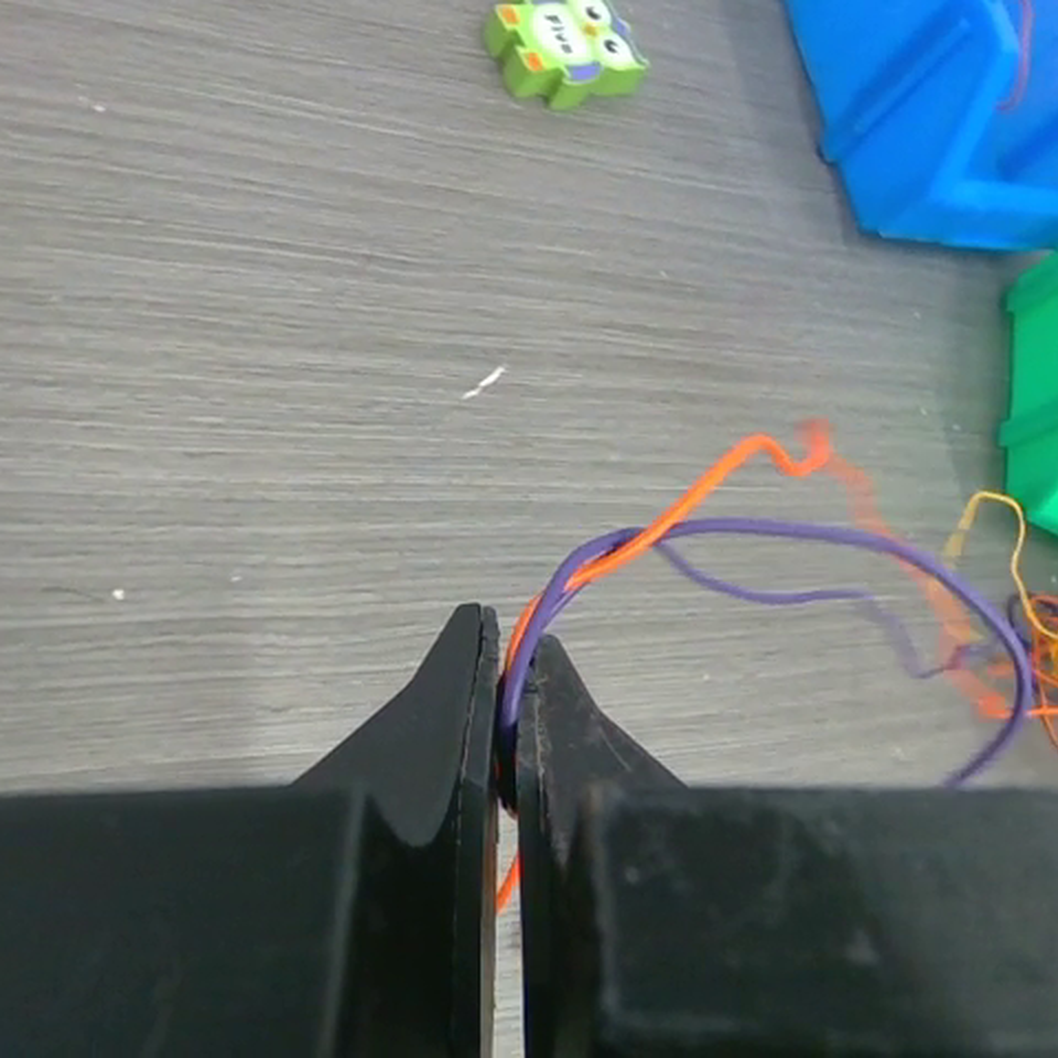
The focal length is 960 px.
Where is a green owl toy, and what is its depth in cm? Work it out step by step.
Location: (585, 54)
Opposite edges: (490, 55), (638, 55)
Size in the image = 638 - 490 = 148 px
Actual size ~ 7.1 cm
Depth = focal length * actual size / size in the image = 960 * 7.1 / 148 = 46.1 cm
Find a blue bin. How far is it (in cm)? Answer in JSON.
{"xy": [922, 56], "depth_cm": 44.2}
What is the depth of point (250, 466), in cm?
33.5
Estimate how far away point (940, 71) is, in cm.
43.7
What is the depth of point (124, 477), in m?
0.317
